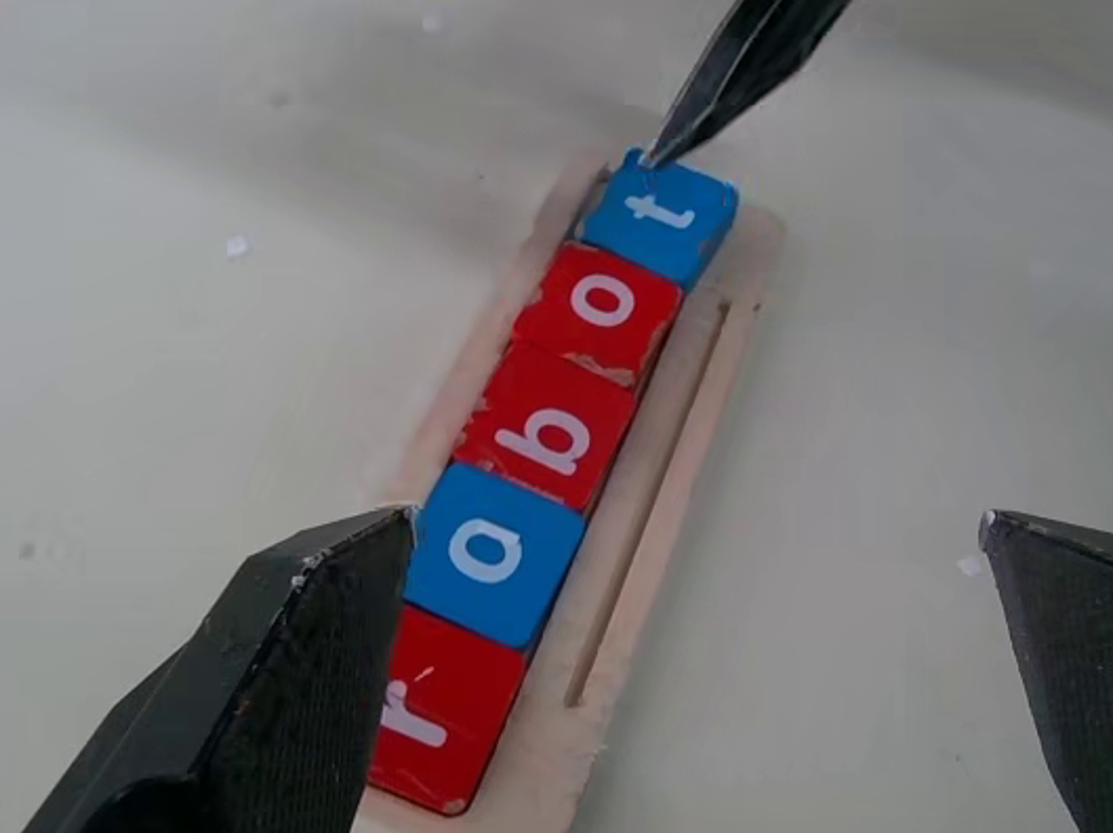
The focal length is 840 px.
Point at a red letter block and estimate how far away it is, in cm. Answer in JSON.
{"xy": [548, 423], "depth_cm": 18.5}
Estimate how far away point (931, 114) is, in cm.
24.9
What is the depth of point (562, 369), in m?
0.191
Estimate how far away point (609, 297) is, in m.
0.200
